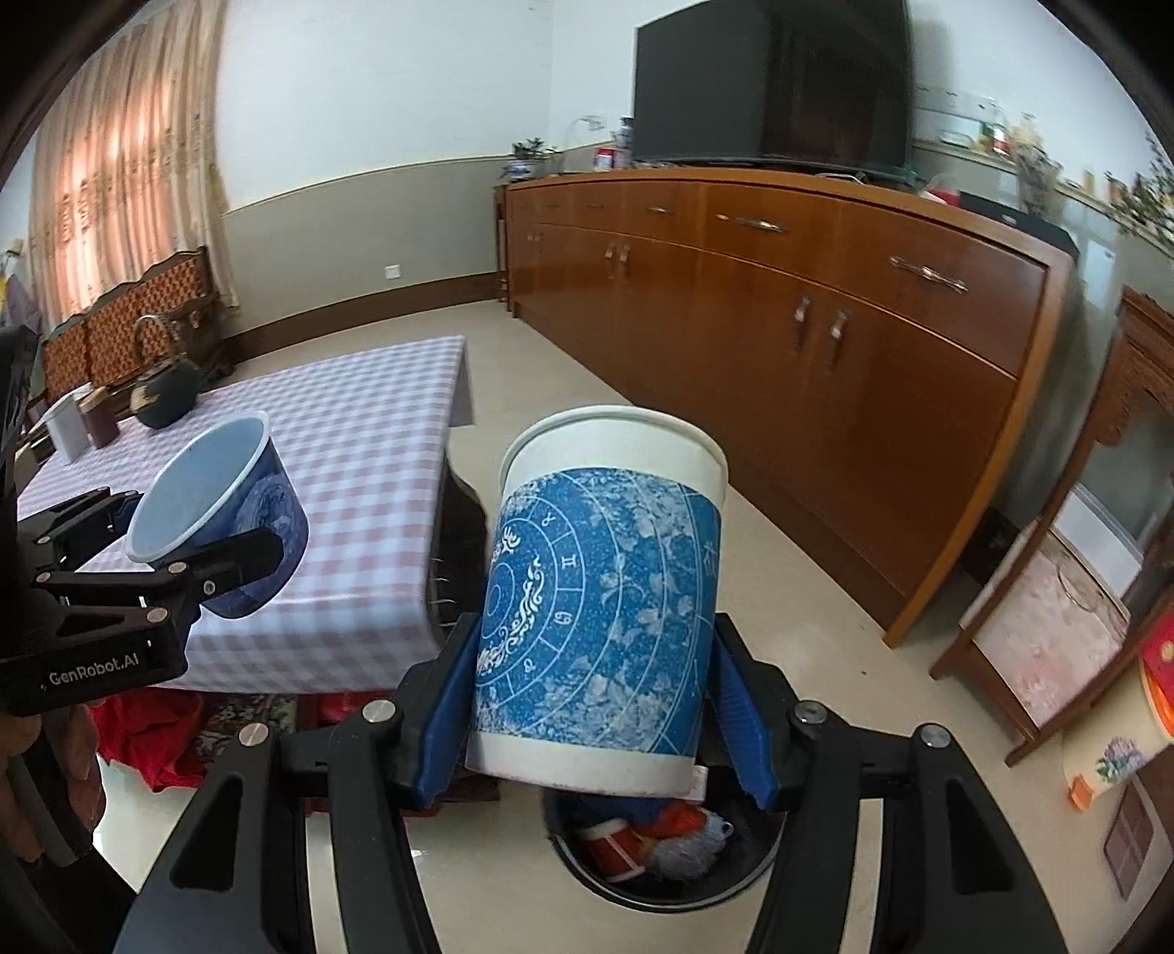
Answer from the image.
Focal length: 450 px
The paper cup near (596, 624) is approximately 5.1cm in width.
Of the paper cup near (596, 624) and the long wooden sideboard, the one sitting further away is the long wooden sideboard.
